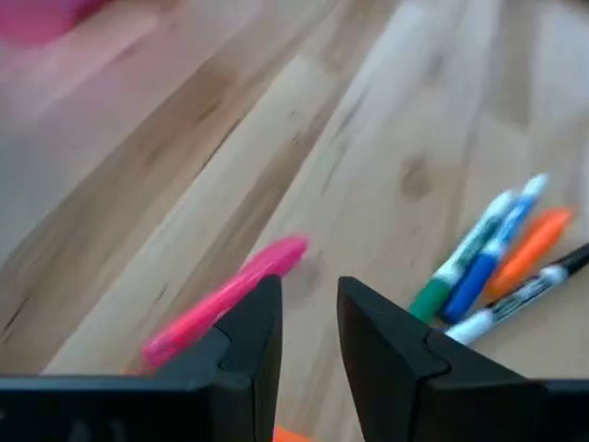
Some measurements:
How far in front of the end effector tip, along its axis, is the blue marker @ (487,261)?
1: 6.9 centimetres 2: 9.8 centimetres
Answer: 2
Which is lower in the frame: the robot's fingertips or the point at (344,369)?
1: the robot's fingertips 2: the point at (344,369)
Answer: 2
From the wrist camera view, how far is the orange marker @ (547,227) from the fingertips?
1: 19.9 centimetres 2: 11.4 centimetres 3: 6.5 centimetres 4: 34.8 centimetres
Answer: 1
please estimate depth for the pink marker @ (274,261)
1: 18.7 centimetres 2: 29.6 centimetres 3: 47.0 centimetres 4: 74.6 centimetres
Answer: 1
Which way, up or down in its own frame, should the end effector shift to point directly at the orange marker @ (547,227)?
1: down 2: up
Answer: 1
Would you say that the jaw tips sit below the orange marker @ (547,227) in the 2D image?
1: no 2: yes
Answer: 2
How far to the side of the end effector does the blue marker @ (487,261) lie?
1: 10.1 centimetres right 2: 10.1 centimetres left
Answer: 1
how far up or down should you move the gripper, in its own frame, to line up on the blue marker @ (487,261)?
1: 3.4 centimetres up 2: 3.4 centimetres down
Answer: 2
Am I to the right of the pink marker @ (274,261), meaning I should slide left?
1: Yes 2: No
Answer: 1
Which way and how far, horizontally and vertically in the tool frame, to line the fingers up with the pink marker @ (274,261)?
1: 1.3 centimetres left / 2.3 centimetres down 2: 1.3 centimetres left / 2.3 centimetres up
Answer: 1
